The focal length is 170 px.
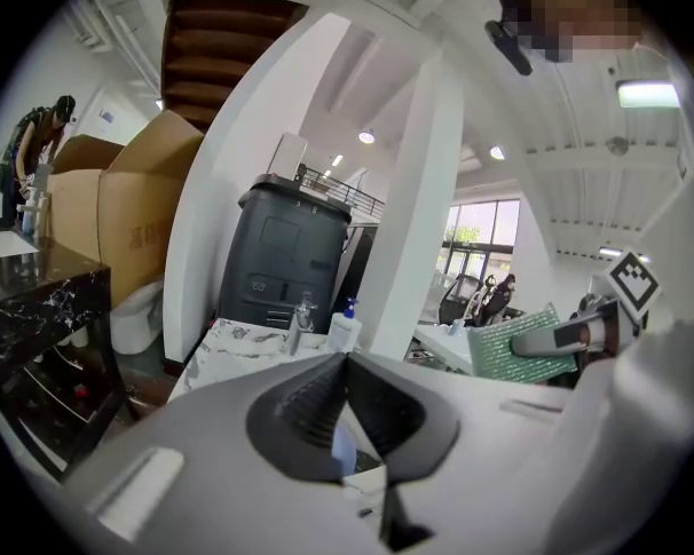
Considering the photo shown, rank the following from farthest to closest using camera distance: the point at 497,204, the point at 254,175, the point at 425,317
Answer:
the point at 497,204 > the point at 425,317 > the point at 254,175

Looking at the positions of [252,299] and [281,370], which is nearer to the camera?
[281,370]

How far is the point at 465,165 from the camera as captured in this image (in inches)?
165.08

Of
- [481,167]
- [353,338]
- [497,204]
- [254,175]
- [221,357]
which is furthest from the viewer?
[497,204]

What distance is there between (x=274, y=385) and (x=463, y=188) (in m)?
6.984

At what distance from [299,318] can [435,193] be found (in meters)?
0.687

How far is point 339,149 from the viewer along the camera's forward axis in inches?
175.14

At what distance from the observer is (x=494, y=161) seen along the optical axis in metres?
3.451

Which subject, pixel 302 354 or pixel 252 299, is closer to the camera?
pixel 302 354

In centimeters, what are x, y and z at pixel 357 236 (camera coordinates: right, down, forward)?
(7.5, -28.6, 116.4)

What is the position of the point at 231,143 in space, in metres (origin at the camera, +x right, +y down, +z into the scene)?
(-0.498, -0.570, 0.538)

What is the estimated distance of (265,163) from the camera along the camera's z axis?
123.8 cm

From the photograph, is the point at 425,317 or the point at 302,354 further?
the point at 425,317

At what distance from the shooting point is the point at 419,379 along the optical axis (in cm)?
7.1

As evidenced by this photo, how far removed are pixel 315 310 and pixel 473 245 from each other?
6.457 meters

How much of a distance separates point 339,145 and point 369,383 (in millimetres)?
5904

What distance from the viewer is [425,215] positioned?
61.3 centimetres

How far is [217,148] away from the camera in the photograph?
47.2 cm

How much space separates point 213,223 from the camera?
0.683 metres

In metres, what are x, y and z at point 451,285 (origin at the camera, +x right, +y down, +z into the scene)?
(1.043, 0.087, 1.558)

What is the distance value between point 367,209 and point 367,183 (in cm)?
95.9

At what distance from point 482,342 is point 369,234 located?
0.989 m

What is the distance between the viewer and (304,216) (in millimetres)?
735
